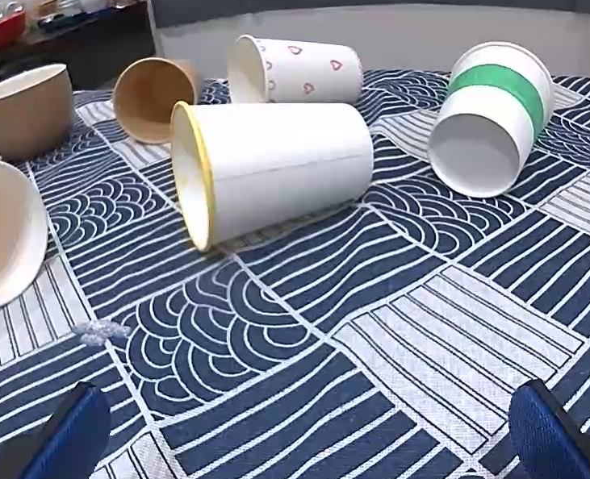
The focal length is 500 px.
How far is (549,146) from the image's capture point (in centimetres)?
31.7

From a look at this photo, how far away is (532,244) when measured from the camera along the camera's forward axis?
22.6 centimetres

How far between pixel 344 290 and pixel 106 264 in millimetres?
129

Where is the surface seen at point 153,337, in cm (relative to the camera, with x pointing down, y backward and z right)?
(4.2, -20.3, -6.0)

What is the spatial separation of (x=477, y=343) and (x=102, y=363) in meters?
0.15

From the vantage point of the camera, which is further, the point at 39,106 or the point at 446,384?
the point at 39,106

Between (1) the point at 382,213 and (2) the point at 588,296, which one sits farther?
(1) the point at 382,213

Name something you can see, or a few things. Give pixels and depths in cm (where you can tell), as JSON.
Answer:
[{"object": "yellow-rimmed white cup", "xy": [273, 171], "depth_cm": 22.4}, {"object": "small clear scrap", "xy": [101, 332]}, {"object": "heart-print cup", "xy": [297, 70], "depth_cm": 35.0}, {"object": "brown cup", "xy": [153, 98], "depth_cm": 40.1}, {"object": "green-banded cup", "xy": [495, 118], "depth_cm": 23.5}, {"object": "tan ceramic mug", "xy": [18, 112], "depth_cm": 37.7}]

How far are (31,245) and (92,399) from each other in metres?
0.18

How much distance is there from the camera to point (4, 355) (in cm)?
19.9

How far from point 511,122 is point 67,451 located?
243 mm

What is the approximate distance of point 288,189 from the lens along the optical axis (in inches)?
9.10

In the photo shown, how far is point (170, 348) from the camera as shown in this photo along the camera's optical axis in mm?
195

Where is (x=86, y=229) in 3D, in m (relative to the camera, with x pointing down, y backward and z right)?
(-0.006, -0.286, -0.127)

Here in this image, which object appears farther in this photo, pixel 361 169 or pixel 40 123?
pixel 40 123

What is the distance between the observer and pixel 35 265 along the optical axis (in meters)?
0.25

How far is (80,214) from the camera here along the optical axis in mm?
305

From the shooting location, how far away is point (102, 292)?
0.23 m
